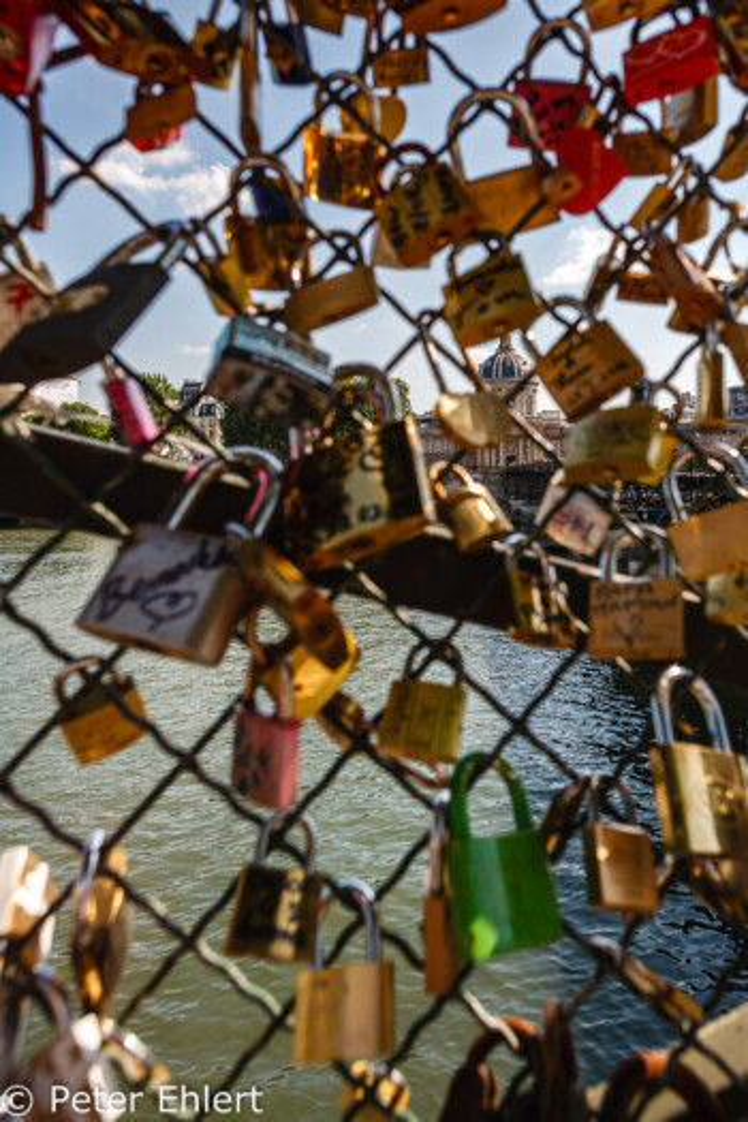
Query: Can you tell me whether the pink padlock located at (x=266, y=749) or the green padlock located at (x=499, y=875) is the bigger object?
Result: green padlock
Query: Report the longest visible dimension of the gold padlock located at (x=99, y=924). (Unit: inches)
Result: 2.5
Query: Set the gripper width for the green padlock located at (x=499, y=875): how wide is it? (Unit: inches)
Result: 1.4
